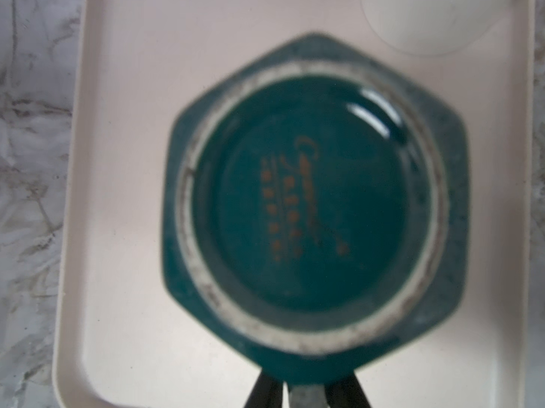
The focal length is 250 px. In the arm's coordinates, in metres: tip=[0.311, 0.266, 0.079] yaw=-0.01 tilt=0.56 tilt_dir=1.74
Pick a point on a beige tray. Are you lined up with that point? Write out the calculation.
Beige tray: at (150, 382)
Going straight down, the gripper lands at: (318, 315)
Gap right in the image: about -0.108 m
Gap up in the image: about -0.043 m
Image right, in the arm's axes = (cos(yaw), sin(yaw)) = (cos(-0.01), sin(-0.01)) = (1.000, -0.010)
Image up, in the arm's axes = (-sin(yaw), cos(yaw)) = (0.010, 1.000)
Move = gap right * image right + gap up * image up = -0.108 * (1.000, -0.010) + (-0.043) * (0.010, 1.000) = (-0.108, -0.042) m
Target = tip + move = (0.311, 0.266) + (-0.108, -0.042) = (0.203, 0.224) m
Distance to move = sqrt((-0.108)^2 + (-0.042)^2) = 0.116 m
Lined up (within 0.02 m)? 0.116 >= 0.02, so no
